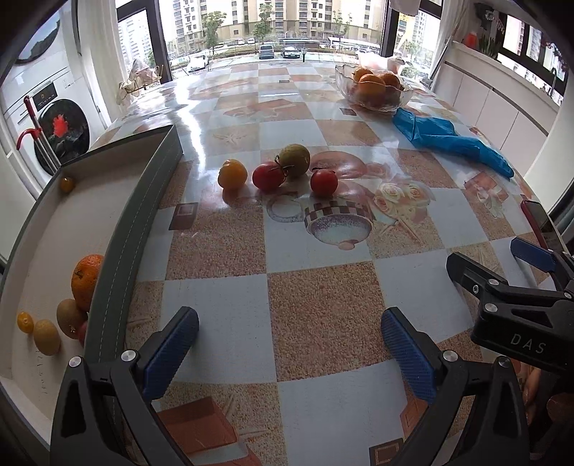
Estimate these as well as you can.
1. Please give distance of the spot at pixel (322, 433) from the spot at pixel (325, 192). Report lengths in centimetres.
15.0 cm.
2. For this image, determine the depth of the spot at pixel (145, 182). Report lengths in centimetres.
13.1 cm.
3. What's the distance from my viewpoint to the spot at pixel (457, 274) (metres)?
0.114 m.
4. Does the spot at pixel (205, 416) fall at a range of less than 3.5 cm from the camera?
No.
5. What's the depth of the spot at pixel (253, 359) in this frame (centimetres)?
10.0 cm.
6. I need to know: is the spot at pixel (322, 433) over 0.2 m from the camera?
No.
